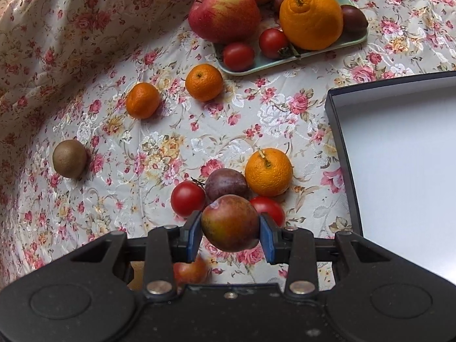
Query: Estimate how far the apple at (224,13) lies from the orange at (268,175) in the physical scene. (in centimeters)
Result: 16.0
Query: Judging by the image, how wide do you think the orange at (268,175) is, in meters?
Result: 0.041
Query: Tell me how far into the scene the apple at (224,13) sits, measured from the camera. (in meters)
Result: 0.209
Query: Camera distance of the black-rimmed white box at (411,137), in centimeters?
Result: 19.8
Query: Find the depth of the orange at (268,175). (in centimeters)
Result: 20.0
